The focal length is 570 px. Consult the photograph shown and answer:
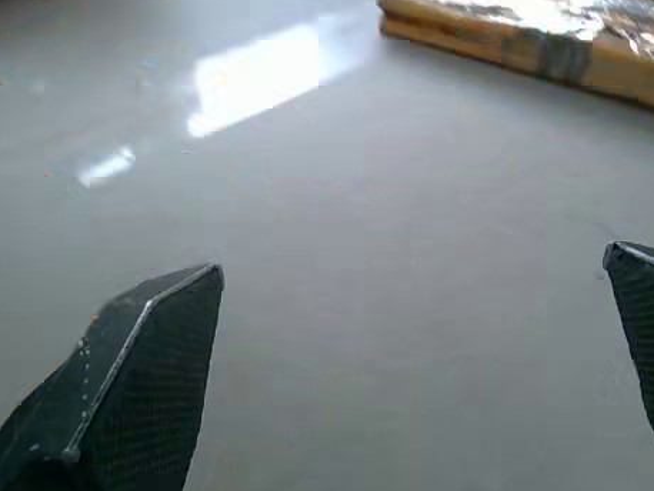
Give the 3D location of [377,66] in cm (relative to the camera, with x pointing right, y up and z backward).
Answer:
(2.5, 8.8, -27.5)

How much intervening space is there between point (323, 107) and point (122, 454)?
204mm

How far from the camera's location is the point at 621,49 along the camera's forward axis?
0.23 meters

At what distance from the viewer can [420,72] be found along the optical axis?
27.0cm

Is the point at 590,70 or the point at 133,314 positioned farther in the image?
the point at 590,70

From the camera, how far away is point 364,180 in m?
0.21

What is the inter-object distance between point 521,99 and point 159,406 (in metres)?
0.23

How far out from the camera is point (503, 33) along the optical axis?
257 mm

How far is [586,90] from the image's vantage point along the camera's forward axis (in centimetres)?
25.3

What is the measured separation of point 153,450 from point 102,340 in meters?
0.01

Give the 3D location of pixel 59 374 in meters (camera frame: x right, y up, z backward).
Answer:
(-0.030, -0.015, -0.066)

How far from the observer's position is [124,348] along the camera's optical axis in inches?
2.66

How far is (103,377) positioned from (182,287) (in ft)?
0.07

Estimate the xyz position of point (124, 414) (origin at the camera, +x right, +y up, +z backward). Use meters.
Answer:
(-0.023, -0.019, -0.066)

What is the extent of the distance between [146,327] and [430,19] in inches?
9.74

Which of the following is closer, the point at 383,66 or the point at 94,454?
the point at 94,454

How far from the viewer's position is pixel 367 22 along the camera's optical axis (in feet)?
1.02

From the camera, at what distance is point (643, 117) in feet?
0.78

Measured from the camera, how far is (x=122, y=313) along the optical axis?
0.243 feet
